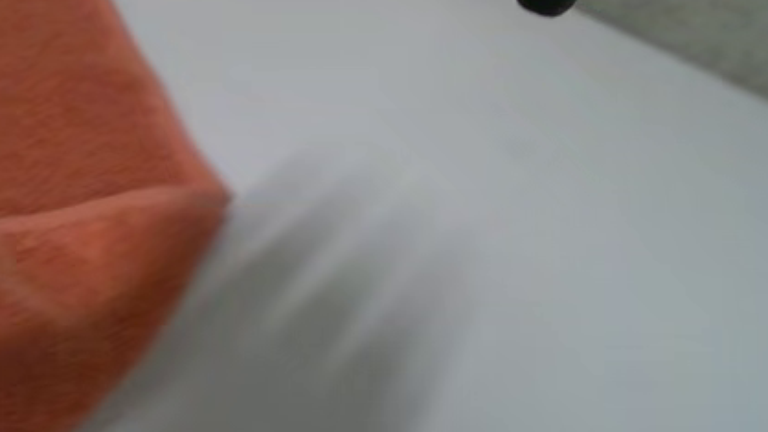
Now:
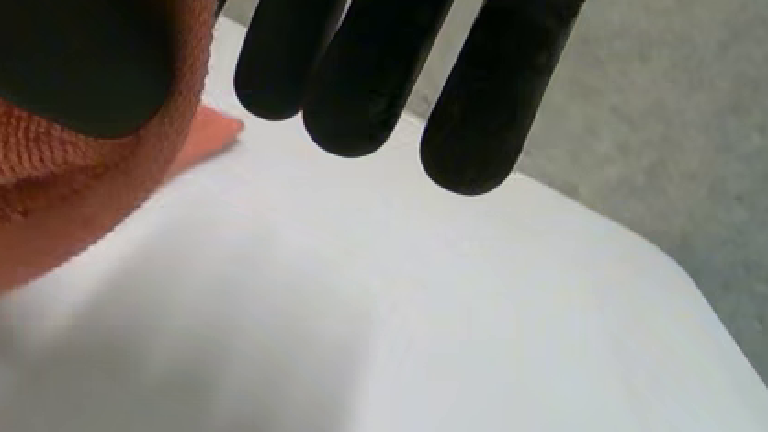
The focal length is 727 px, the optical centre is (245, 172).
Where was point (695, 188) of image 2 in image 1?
out of view
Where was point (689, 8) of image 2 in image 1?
out of view
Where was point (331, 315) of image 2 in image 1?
out of view
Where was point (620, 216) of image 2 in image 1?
out of view
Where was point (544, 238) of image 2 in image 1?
out of view
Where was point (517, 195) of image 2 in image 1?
out of view
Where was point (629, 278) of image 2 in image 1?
out of view
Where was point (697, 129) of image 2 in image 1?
out of view
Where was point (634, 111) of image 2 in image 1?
out of view
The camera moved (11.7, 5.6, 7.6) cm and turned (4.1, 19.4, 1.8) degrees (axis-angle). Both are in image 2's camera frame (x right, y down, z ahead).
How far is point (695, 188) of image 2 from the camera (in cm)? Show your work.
Same point in image 1: out of view, so can't triangulate
Depth ≈ 60.8 cm
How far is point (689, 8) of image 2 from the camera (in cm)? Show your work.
Same point in image 1: out of view, so can't triangulate
Depth ≈ 56.6 cm
